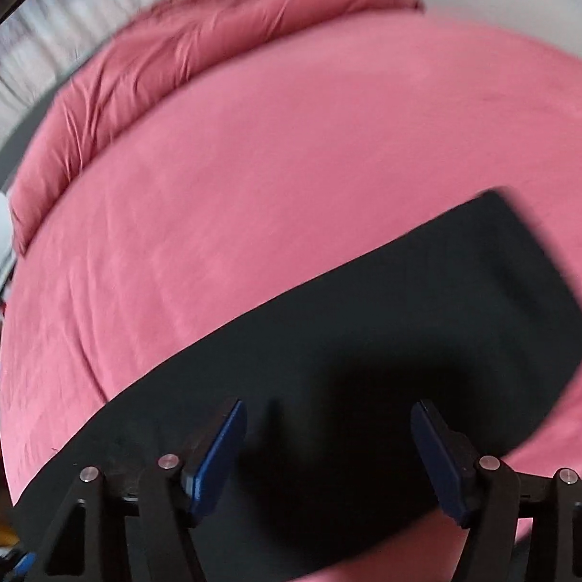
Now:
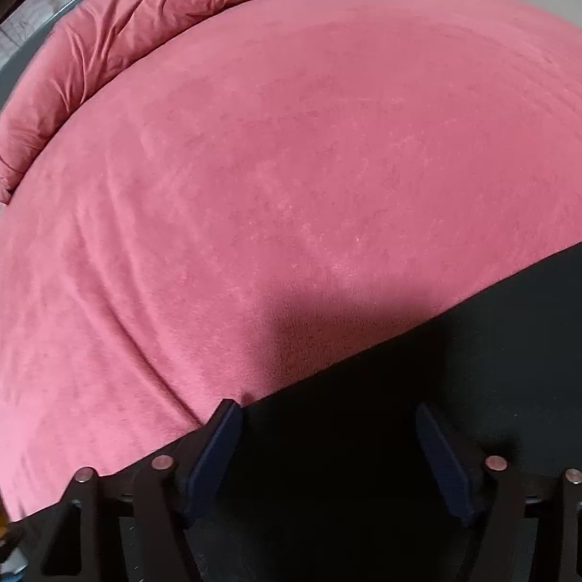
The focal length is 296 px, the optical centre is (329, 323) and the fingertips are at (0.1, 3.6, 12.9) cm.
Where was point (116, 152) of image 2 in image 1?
[95, 231]
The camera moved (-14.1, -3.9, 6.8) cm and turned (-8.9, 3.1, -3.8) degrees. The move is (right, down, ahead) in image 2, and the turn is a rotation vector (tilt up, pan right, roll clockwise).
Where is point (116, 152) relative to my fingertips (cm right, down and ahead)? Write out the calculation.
Same point in image 1: (95, 231)
Lens distortion: too large to triangulate
Estimated depth ≈ 15.8 cm
Right of the camera ≈ -16.8 cm
Down from the camera ≈ -13.6 cm
Offset = (right, down, depth) - fingertips = (-16.8, -13.6, 15.8) - (0.1, 3.6, 12.9) = (-16.9, -17.2, 2.9) cm
Would closing now pinch that exact spot? no
